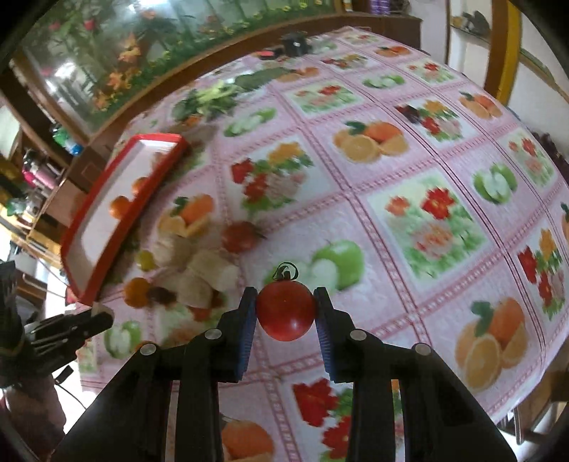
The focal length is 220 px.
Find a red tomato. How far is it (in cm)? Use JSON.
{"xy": [286, 309], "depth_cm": 10.4}
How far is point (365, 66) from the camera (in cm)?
30.3
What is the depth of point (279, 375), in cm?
14.3
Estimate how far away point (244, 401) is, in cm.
13.7
